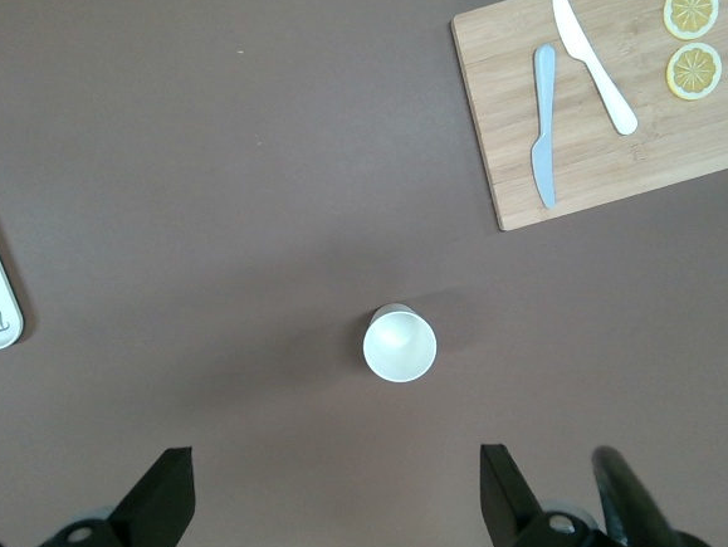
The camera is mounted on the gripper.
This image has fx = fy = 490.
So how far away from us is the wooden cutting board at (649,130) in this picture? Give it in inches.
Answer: 21.2
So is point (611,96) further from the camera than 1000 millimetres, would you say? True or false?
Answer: false
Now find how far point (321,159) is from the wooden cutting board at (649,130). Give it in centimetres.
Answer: 36.9
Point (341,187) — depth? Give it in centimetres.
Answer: 55.9
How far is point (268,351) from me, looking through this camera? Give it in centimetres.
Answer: 59.0
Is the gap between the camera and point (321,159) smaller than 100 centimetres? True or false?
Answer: true
